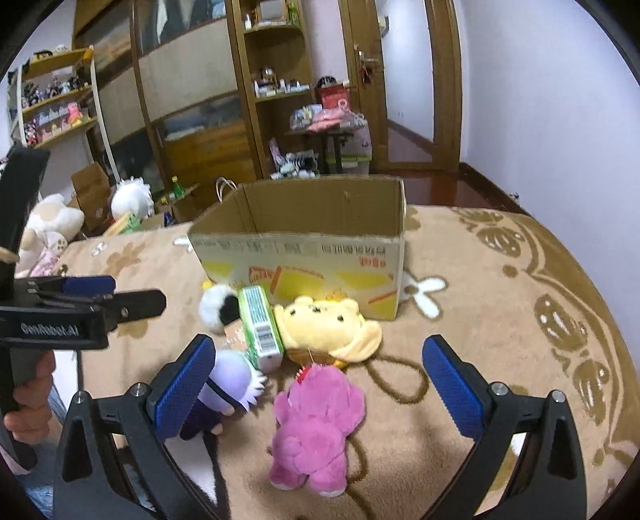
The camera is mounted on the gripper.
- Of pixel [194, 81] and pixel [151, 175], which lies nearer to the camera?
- pixel [194, 81]
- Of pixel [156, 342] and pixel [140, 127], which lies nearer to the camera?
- pixel [156, 342]
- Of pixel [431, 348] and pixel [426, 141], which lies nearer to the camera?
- pixel [431, 348]
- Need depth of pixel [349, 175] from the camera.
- 152.4 centimeters
